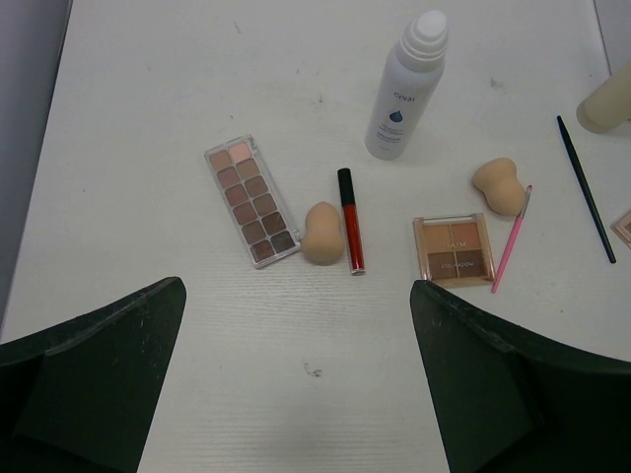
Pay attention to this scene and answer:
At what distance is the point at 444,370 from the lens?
114mm

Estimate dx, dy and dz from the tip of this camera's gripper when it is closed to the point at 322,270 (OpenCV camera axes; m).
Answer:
(0.016, 0.009, 0.209)

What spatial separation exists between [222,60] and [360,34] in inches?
6.13

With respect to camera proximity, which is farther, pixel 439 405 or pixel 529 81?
pixel 529 81

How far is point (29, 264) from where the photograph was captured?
0.361 metres

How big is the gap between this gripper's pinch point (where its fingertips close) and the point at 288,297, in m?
0.207

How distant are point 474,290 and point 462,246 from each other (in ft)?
0.136

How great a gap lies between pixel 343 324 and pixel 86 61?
15.53 inches

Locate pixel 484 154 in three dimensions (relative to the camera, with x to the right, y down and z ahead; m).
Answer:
(0.176, -0.090, 0.390)

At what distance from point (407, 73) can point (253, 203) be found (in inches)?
7.08

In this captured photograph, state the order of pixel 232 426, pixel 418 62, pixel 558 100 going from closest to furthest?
pixel 418 62 → pixel 232 426 → pixel 558 100

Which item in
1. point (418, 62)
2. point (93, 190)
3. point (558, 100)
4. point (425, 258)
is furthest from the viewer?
point (558, 100)

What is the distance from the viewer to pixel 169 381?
0.334m

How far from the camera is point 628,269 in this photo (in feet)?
1.179

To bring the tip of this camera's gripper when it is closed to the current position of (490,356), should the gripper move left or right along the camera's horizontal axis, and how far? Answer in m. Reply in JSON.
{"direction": "right", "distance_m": 0.045}

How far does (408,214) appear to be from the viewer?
1.224ft

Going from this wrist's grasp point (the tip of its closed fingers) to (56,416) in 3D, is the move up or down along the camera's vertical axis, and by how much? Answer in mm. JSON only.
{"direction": "down", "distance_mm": 18}

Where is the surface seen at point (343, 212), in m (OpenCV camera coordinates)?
(0.031, -0.029, 0.369)

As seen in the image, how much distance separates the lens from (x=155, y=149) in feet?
1.281

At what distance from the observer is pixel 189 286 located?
355 mm

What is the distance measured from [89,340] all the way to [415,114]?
0.291m

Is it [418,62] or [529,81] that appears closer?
[418,62]

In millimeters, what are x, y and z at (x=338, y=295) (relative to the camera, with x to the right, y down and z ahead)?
(25, 48, 353)

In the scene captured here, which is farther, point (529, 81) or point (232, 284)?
point (529, 81)

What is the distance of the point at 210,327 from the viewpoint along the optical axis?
346 millimetres

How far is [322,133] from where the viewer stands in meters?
0.395

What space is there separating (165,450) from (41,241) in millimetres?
227
